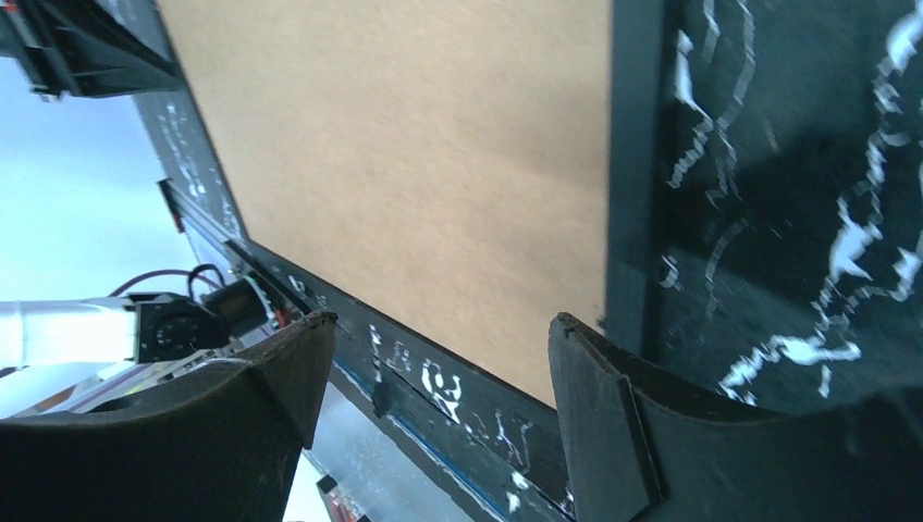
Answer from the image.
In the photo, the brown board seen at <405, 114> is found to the left of the gripper.
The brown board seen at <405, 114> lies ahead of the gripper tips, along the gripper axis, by 12.3 centimeters.
